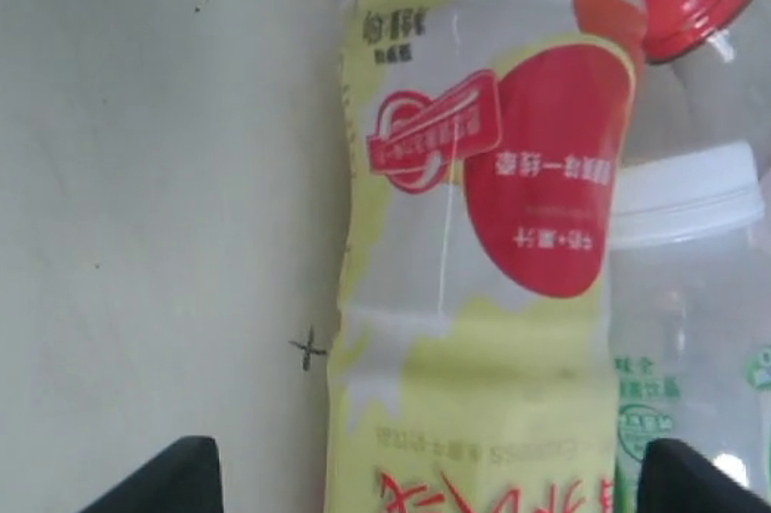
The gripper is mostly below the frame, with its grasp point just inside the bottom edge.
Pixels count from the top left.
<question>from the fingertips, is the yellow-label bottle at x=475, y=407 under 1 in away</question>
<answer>Yes</answer>
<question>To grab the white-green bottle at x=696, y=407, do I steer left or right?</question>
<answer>right</answer>
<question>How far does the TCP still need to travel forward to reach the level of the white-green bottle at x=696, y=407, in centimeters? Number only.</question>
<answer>3.1</answer>
